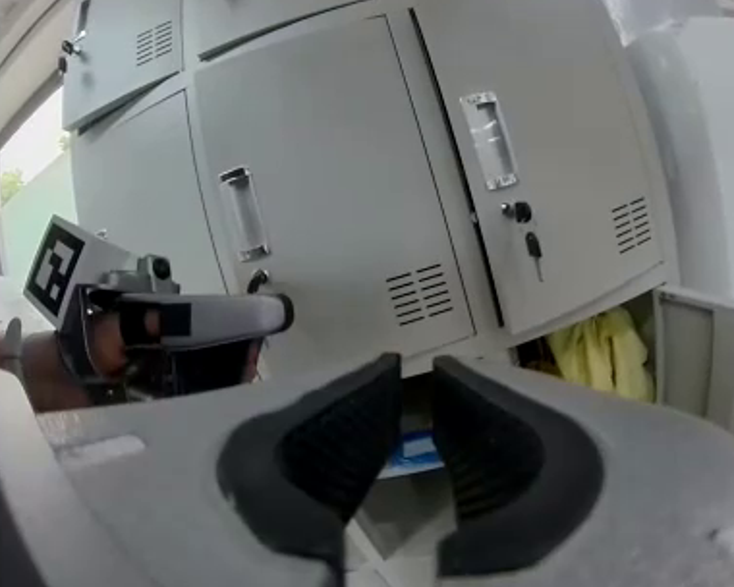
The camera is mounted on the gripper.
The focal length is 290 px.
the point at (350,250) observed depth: 0.331 m
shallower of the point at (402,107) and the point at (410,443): the point at (402,107)
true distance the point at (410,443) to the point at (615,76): 0.671 m
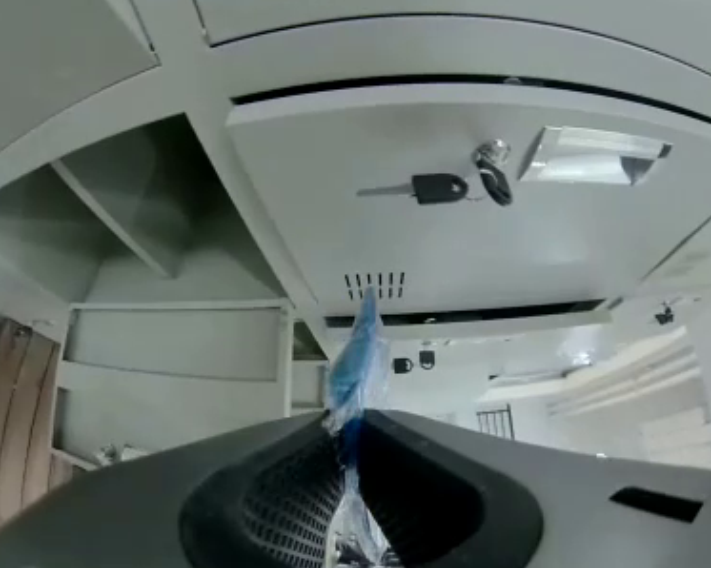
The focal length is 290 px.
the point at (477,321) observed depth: 0.366 m
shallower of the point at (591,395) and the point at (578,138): the point at (578,138)
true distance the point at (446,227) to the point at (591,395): 6.310 m
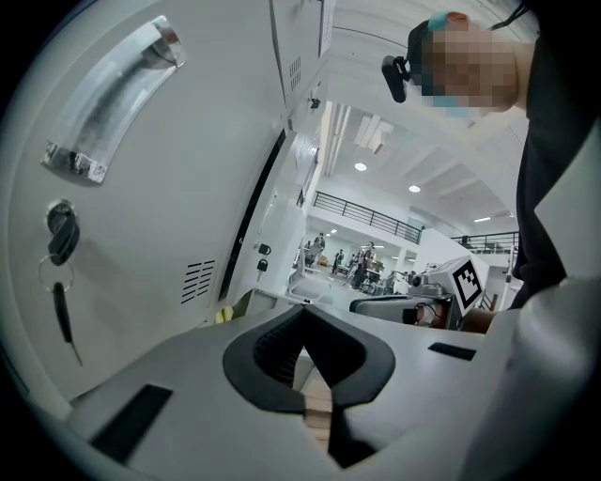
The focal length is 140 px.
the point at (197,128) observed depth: 0.094 m
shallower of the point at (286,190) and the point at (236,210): the point at (236,210)
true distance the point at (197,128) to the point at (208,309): 0.290 m
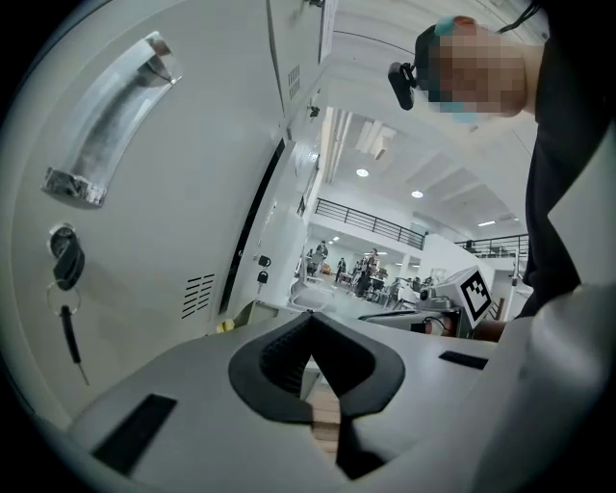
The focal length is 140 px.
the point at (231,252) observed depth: 0.257 m
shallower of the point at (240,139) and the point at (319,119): the point at (240,139)
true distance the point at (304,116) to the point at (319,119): 0.259 m
